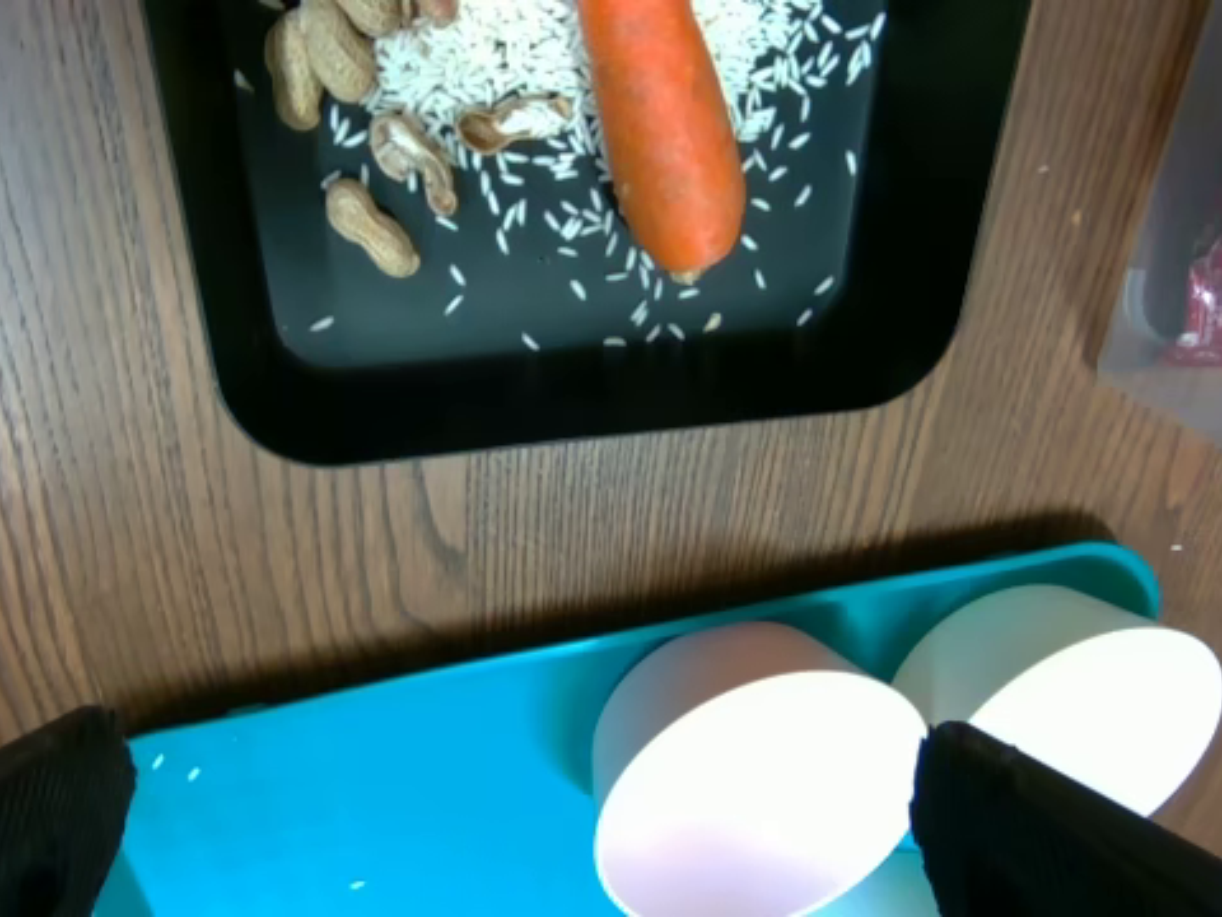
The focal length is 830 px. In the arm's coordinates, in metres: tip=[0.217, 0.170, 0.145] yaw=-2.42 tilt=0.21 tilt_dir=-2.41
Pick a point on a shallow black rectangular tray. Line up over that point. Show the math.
Shallow black rectangular tray: at (574, 419)
Where the gripper would land: (406, 348)
Offset right in the image ≈ 0.041 m
Offset up in the image ≈ -0.013 m
Image right, in the arm's axes = (cos(yaw), sin(yaw)) = (cos(-2.42), sin(-2.42)) = (-0.751, -0.661)
Image up, in the arm's axes = (-sin(yaw), cos(yaw)) = (0.661, -0.751)
Move = offset right × image right + offset up × image up = 0.041 × (-0.751, -0.661) + (-0.013) × (0.661, -0.751) = (-0.039, -0.017) m
Target = tip + move = (0.217, 0.170) + (-0.039, -0.017) = (0.178, 0.153) m
Distance to move = √((-0.039)² + (-0.017)²) = 0.043 m
Lined up before moving (within 0.02 m)? 0.043 ≥ 0.02, so no
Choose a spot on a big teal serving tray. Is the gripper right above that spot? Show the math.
Big teal serving tray: at (367, 762)
Where the gripper would land: (406, 348)
Offset right in the image ≈ -0.021 m
Offset up in the image ≈ -0.152 m
Image right, in the arm's axes = (cos(yaw), sin(yaw)) = (cos(-2.42), sin(-2.42)) = (-0.751, -0.661)
Image up, in the arm's axes = (-sin(yaw), cos(yaw)) = (0.661, -0.751)
Move = offset right × image right + offset up × image up = -0.021 × (-0.751, -0.661) + (-0.152) × (0.661, -0.751) = (-0.085, 0.128) m
Target = tip + move = (0.217, 0.170) + (-0.085, 0.128) = (0.132, 0.298) m
Distance to move = √((-0.085)² + 0.128²) = 0.154 m
Lined up (within 0.02 m)? 0.154 ≥ 0.02, so no
